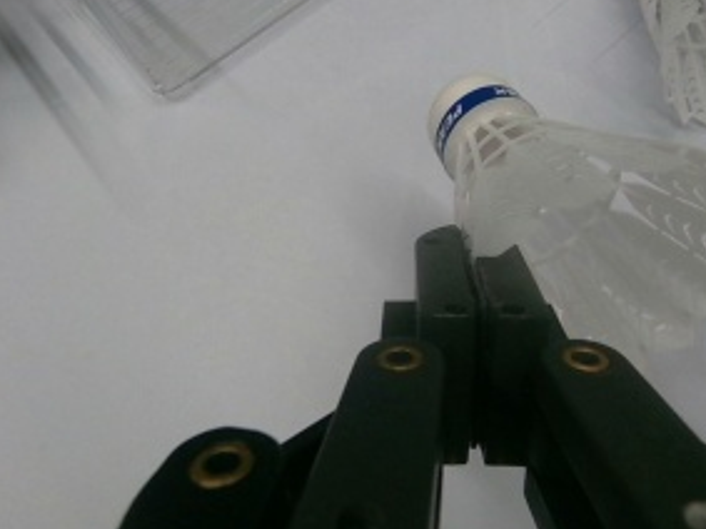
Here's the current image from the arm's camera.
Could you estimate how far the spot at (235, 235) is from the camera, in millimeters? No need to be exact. approximately 199 mm
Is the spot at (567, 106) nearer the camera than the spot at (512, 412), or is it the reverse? the spot at (512, 412)
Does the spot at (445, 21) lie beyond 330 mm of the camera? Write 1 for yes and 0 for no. 0
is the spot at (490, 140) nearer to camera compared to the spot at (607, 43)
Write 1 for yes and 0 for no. 1
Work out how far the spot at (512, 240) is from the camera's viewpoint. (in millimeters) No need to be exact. approximately 96 mm
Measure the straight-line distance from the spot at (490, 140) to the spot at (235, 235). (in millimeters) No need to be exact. approximately 118 mm
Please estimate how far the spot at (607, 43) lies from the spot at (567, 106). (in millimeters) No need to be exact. approximately 35 mm
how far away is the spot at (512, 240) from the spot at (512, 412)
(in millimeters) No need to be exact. approximately 32 mm
